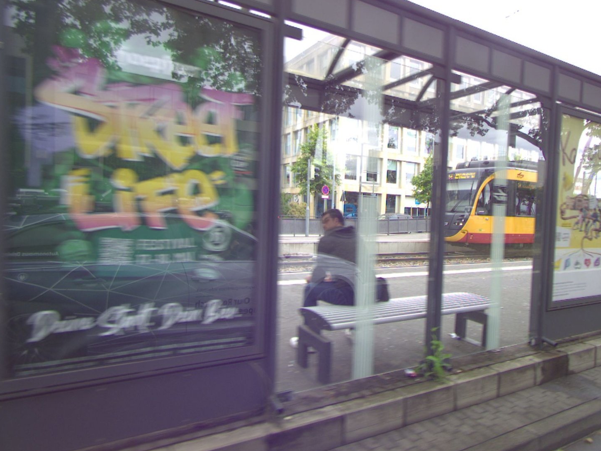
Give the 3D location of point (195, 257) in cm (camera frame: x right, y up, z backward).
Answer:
(-55, -17, -219)

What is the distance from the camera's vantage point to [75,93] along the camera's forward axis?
1919 mm

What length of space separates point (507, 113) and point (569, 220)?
4.50ft

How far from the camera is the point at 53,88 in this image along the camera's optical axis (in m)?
1.88

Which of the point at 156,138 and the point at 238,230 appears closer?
the point at 156,138

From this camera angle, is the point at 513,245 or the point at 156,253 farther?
the point at 513,245

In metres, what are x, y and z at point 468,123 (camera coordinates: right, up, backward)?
(2.38, 1.39, -5.68)

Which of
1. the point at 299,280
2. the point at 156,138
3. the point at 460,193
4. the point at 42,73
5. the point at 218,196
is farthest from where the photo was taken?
the point at 460,193

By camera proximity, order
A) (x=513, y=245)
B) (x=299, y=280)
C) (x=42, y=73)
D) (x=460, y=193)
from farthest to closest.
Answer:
(x=460, y=193) → (x=513, y=245) → (x=299, y=280) → (x=42, y=73)

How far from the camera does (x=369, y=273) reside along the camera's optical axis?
9.17ft

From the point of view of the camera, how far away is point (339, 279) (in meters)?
3.21

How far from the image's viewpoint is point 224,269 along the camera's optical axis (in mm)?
2258

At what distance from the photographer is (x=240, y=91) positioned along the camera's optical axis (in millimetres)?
2227

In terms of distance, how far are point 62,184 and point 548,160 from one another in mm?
3839

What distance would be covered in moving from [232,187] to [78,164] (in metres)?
0.73

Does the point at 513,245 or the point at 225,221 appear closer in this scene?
the point at 225,221

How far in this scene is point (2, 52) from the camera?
1.75m

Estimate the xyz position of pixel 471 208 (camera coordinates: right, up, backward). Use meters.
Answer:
(6.50, 0.63, -15.26)

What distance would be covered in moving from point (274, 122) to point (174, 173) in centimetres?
62

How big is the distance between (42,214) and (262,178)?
41.6 inches

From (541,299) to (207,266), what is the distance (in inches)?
126

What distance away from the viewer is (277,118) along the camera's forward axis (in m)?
2.36

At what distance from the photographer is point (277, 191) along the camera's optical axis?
2.31 metres
